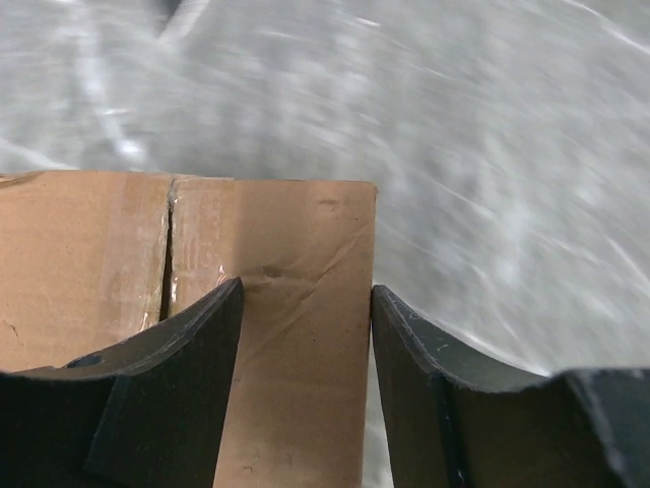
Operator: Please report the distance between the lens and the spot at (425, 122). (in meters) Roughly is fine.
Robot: It's 0.26 meters away.
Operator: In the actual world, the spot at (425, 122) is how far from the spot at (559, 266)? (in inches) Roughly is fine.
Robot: Around 5 inches, point to point.
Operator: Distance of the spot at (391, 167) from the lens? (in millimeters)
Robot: Roughly 257 millimeters from the viewpoint.
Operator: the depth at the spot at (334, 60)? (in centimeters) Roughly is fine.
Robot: 27 centimeters.
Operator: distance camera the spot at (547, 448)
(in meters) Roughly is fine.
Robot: Looks like 0.04 meters.
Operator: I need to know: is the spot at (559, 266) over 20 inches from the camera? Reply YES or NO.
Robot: NO.
